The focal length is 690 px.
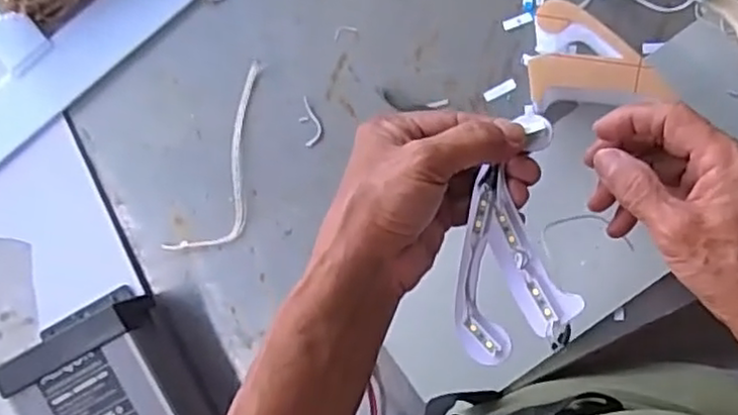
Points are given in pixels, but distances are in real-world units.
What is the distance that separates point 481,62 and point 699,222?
245 millimetres

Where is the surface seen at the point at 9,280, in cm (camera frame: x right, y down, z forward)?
(-28.0, 6.1, 62.8)

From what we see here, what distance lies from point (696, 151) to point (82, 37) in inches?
19.10

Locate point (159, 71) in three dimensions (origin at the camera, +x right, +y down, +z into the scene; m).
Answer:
(-0.157, -0.106, 0.598)

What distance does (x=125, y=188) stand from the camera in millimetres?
603

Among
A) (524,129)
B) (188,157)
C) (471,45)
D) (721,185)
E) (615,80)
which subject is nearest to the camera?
(721,185)

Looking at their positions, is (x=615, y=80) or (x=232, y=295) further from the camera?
(x=232, y=295)

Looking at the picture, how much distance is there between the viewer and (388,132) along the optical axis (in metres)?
0.386

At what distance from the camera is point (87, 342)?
21.80 inches

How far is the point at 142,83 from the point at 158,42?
34mm

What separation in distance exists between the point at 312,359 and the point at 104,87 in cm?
35.7

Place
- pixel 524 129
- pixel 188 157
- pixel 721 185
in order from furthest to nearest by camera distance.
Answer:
pixel 188 157 → pixel 524 129 → pixel 721 185

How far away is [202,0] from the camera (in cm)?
59.0

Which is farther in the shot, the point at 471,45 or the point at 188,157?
the point at 188,157

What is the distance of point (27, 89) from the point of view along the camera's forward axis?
62.0cm

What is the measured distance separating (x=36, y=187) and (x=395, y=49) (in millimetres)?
306

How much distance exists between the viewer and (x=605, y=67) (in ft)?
1.505

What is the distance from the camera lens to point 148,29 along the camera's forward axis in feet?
1.957

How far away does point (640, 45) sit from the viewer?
19.34 inches

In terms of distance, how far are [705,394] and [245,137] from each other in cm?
39.9

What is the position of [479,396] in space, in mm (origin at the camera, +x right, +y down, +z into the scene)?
(82, 138, 494)

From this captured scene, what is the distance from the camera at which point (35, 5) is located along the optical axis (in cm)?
60.8
